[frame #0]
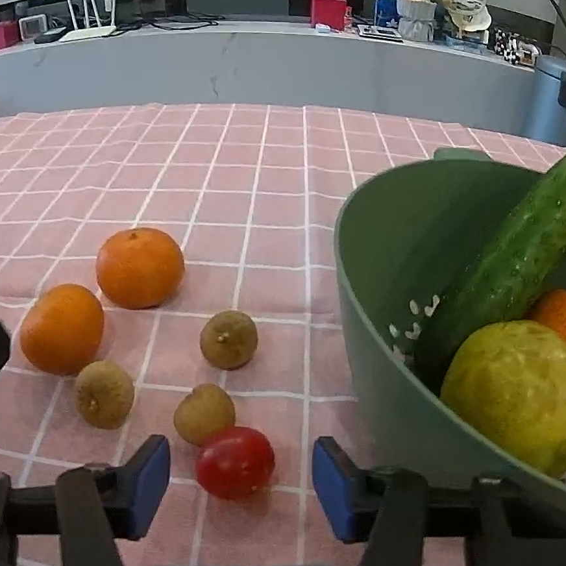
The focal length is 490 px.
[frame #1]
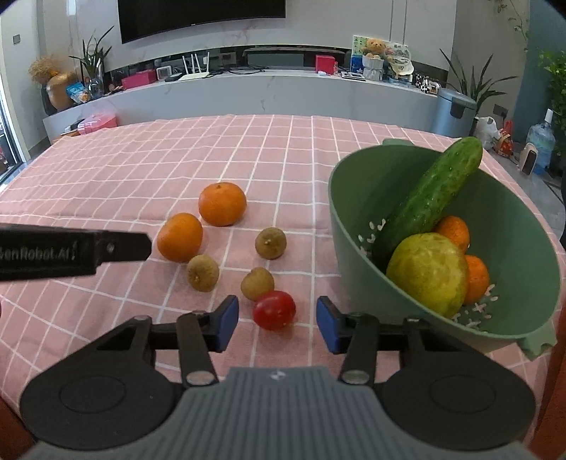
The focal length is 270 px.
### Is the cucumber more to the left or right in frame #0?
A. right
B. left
A.

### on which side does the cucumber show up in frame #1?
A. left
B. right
B.

